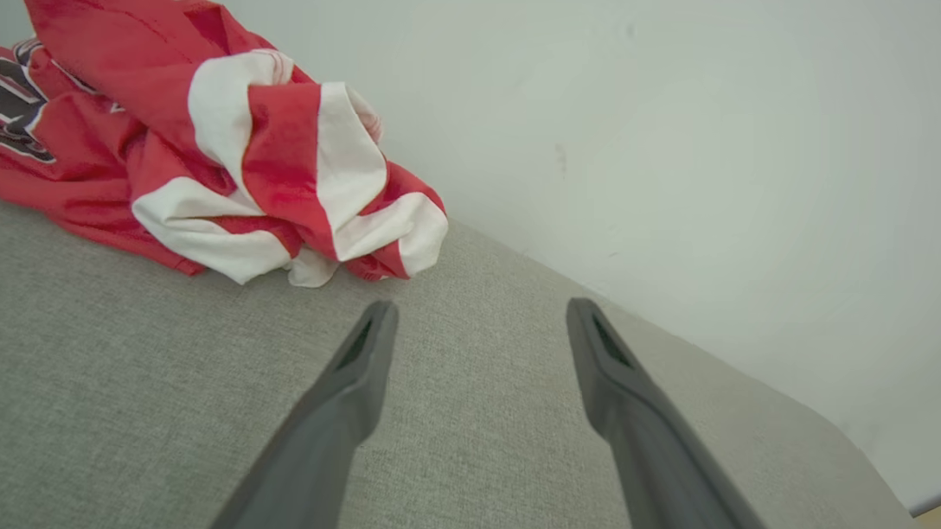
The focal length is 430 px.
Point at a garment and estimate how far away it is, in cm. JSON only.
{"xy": [146, 126], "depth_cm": 18.7}
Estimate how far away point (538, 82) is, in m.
0.499
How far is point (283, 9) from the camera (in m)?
0.456
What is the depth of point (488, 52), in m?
0.482
